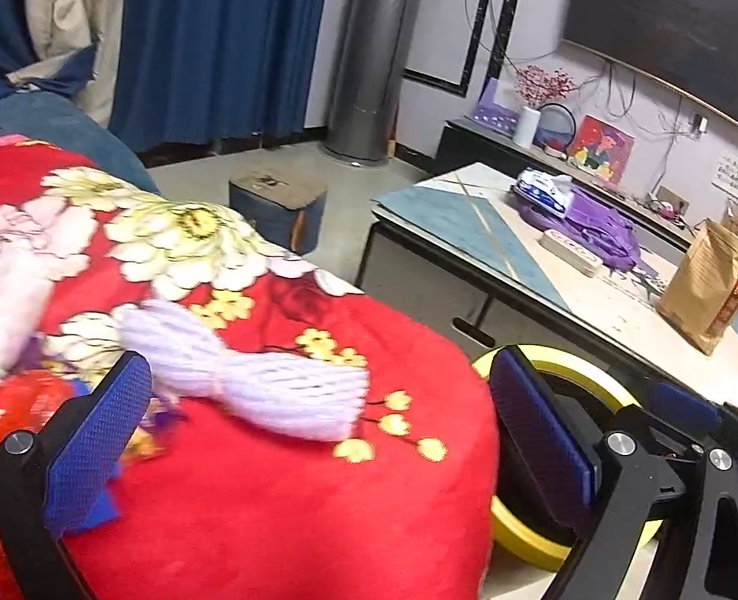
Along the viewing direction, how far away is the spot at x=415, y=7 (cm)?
191.3 cm
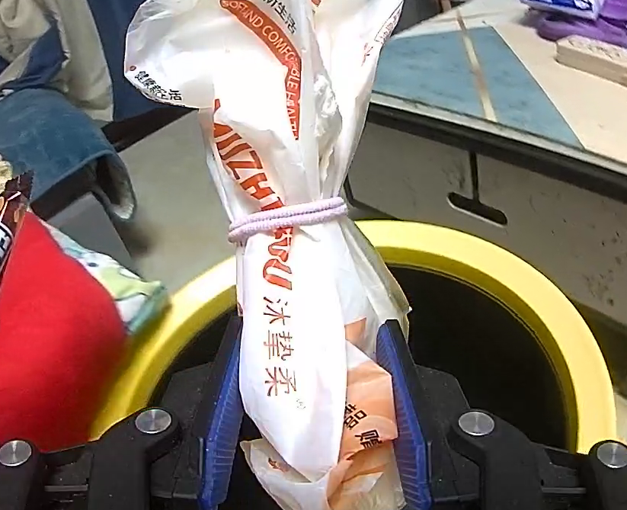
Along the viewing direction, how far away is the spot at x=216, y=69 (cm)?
10.5 cm
